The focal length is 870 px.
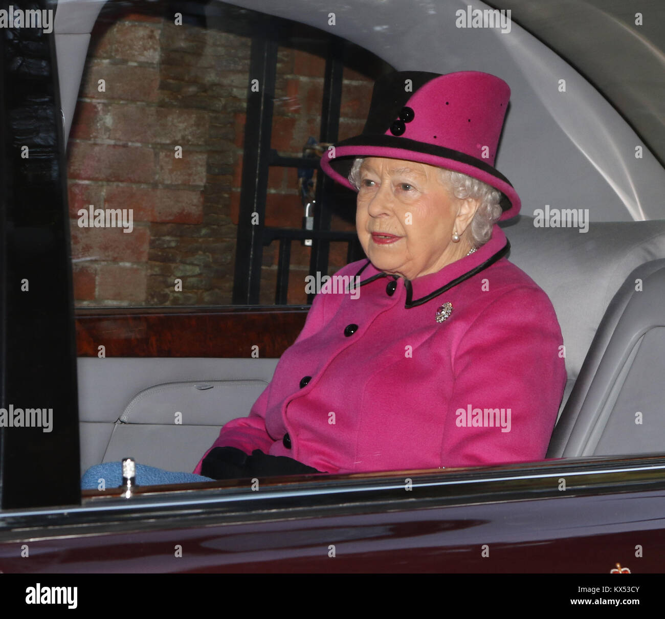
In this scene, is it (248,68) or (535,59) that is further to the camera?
(248,68)

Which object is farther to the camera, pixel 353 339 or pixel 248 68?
pixel 248 68

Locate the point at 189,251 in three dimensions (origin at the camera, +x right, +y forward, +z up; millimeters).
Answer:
(-591, 3609, 238)

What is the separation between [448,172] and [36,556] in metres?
1.06

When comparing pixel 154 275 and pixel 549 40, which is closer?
pixel 549 40

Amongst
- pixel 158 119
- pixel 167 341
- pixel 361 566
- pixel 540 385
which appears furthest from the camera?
pixel 158 119

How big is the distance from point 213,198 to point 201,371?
156 cm

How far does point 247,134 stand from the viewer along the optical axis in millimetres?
3602

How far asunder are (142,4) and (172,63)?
0.73m

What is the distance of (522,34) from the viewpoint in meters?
2.28

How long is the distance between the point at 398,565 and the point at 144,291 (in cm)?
275

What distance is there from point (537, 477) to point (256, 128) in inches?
109

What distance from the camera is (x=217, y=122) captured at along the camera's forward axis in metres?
3.57

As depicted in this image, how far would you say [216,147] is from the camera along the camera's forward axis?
3570 mm

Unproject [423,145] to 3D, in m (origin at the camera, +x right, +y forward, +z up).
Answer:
(0.17, 1.60, 0.30)

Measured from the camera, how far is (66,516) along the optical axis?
90cm

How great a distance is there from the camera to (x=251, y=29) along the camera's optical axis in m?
3.48

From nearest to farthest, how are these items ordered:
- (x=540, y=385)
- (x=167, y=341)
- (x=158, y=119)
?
(x=540, y=385)
(x=167, y=341)
(x=158, y=119)

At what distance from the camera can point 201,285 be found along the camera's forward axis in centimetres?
365

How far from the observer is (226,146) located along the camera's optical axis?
3.58 m

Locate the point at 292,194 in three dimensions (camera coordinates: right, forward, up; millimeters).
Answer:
(-168, 3645, 481)

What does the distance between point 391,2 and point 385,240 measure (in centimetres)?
92

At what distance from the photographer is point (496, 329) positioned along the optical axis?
4.86 feet
